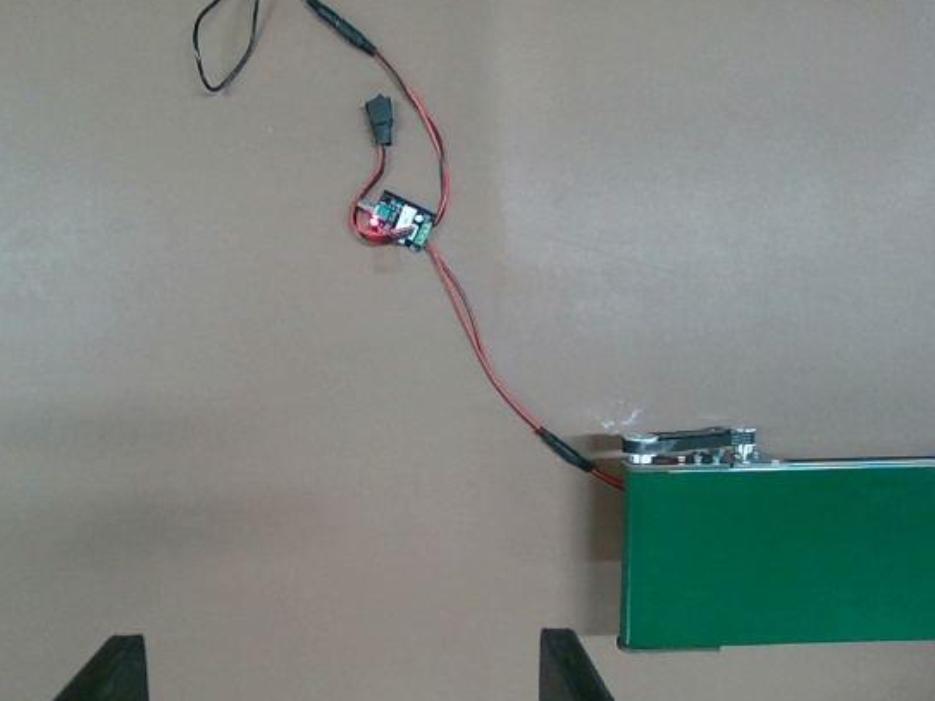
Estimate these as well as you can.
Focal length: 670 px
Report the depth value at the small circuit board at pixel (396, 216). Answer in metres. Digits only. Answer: 0.557
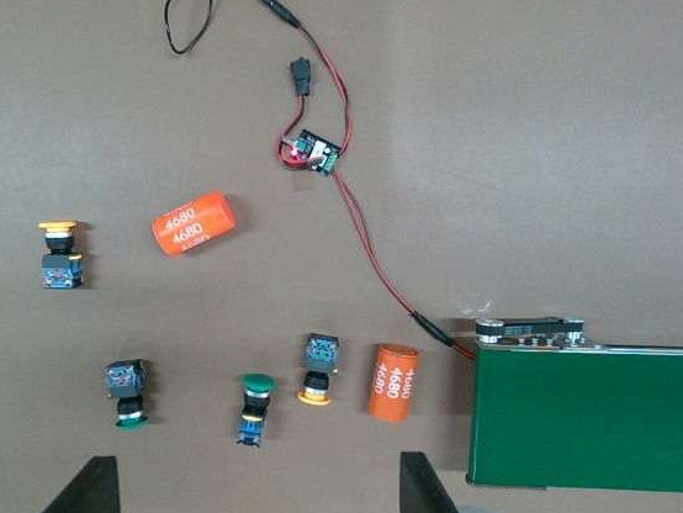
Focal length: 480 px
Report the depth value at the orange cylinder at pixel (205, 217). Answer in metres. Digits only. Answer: 0.517
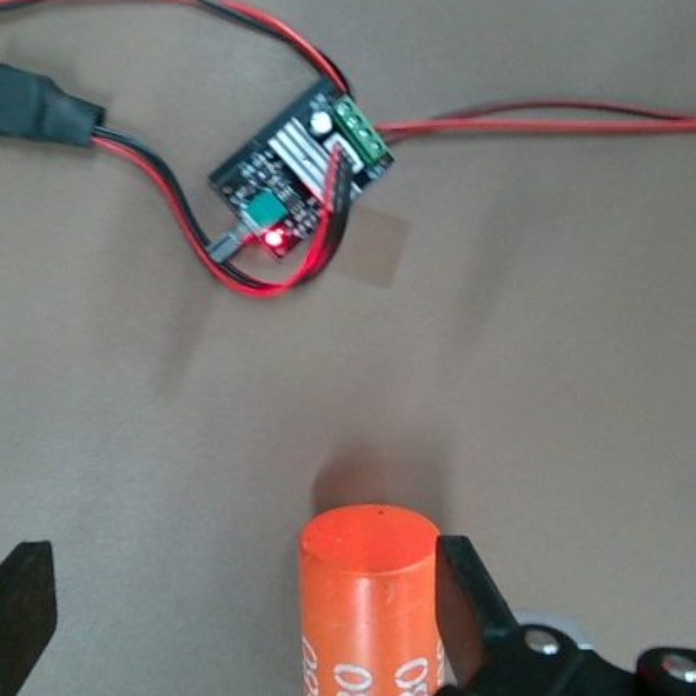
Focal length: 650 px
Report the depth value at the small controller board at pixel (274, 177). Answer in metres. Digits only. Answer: 0.201
